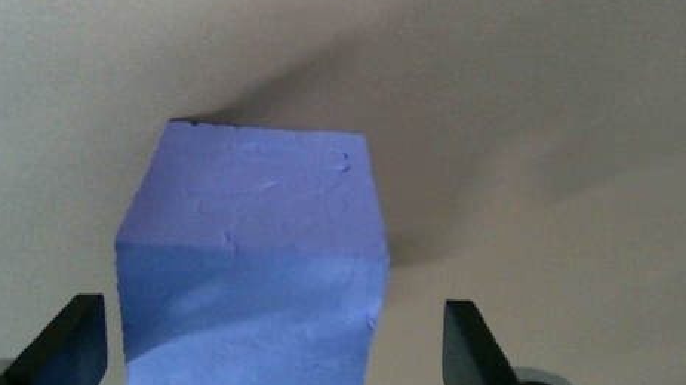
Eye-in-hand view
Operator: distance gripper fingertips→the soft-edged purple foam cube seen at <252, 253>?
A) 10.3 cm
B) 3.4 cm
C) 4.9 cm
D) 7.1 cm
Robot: C
